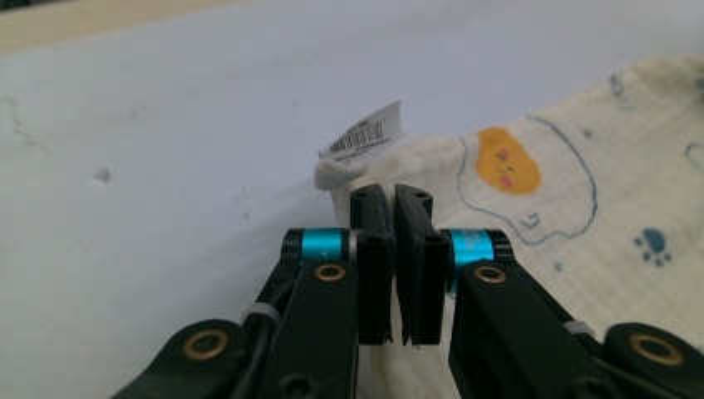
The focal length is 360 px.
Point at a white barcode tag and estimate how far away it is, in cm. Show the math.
Position in the image: (372, 133)
Edge pixels: (356, 123), (369, 150)
Size in pixels = sqrt((369 - 356)**2 + (150 - 123)**2) = 30 px
Actual size ~ 1.2 cm
Distance = focal length * actual size / size in pixels = 360 * 1.2 / 30 = 14.4 cm
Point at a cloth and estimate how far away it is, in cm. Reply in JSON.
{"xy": [580, 177], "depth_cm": 16.1}
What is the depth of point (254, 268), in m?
0.124
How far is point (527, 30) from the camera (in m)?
0.225
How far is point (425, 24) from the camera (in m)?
0.218
